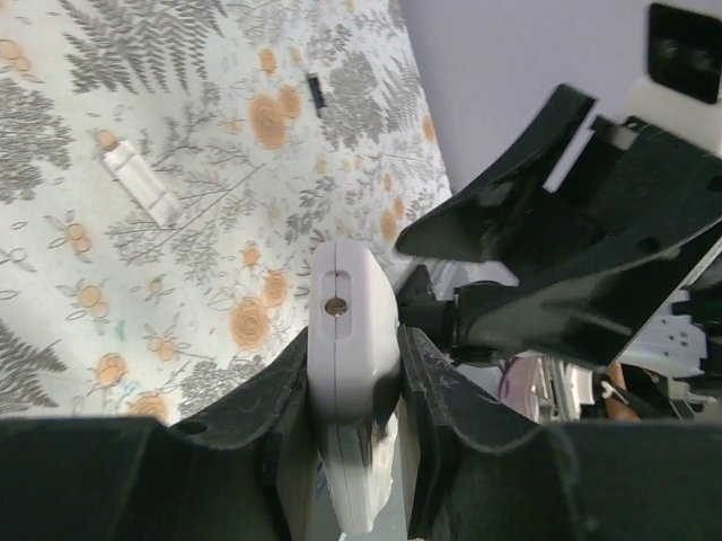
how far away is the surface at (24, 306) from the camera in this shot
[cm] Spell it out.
Twenty-five centimetres.
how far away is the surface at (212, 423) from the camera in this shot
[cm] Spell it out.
Eight centimetres.
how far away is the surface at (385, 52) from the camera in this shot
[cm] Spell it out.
Sixty-two centimetres.
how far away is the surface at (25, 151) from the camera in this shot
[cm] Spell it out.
Twenty-five centimetres.
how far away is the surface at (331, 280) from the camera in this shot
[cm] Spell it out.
Twelve centimetres.
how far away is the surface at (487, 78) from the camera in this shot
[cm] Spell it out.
Seventy centimetres.
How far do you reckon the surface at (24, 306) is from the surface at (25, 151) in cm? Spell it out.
Eight centimetres.
